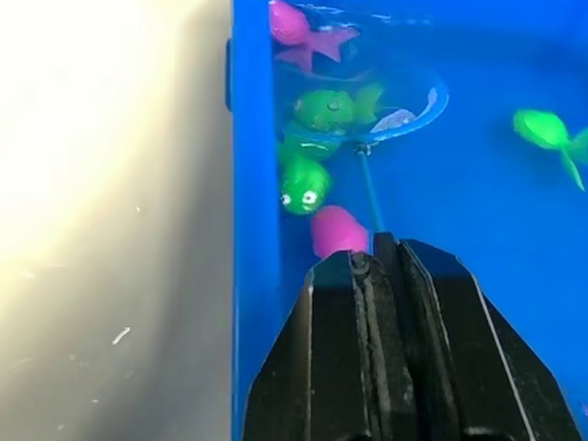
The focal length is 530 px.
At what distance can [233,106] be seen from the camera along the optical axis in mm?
139

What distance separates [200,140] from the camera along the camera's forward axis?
0.201m

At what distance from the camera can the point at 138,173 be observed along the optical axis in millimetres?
192

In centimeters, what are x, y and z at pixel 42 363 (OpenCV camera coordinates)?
(-7.3, 4.2, 16.2)

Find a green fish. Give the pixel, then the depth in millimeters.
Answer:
[333, 108], 195 millimeters

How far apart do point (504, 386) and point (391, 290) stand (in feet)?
0.081

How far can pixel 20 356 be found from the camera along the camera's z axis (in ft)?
0.529

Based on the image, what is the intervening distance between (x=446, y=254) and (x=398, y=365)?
0.077ft

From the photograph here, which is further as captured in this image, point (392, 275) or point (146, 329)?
point (146, 329)

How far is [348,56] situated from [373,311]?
158 millimetres

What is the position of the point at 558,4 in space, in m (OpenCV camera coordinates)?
(0.114, -0.093, 0.215)

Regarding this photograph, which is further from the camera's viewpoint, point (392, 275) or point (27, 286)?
point (27, 286)

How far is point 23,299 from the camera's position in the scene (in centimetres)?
16.9

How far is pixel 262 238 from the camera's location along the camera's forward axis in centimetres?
11.9

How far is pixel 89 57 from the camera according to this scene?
0.210m

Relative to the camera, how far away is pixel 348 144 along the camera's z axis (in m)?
0.192

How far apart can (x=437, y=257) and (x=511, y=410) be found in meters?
0.028

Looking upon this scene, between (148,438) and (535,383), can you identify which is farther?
(148,438)
